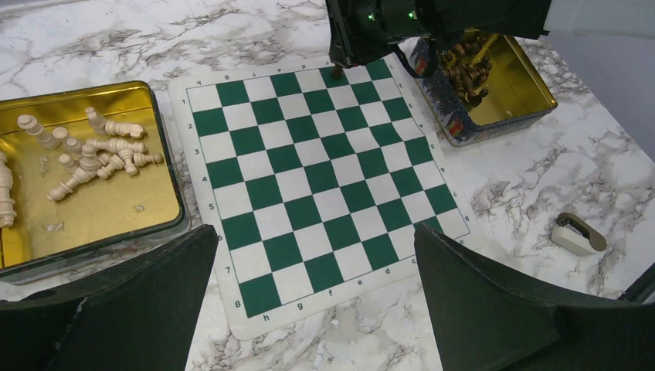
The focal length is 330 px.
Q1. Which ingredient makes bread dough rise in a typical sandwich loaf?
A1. Yeast

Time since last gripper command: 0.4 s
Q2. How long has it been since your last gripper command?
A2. It has been 0.4 s since my last gripper command.

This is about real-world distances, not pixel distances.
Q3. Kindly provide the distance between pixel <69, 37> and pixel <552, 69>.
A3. 77.0 centimetres or so.

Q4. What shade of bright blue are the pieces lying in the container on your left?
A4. They're not blue; they're cream.

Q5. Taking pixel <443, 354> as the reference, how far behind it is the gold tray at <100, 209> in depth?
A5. The gap is 24.0 centimetres.

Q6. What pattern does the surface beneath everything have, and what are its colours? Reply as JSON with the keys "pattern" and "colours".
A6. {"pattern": "marble veining", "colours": ["white", "grey"]}

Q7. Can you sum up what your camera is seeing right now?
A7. I see a nearly empty green and white chessboard on a marble-look surface, with pale pieces in a container on the left, darker pieces in one on the upper right, and a robot arm reaching over the board's far edge.

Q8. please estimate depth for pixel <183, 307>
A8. It's 11.5 centimetres away.

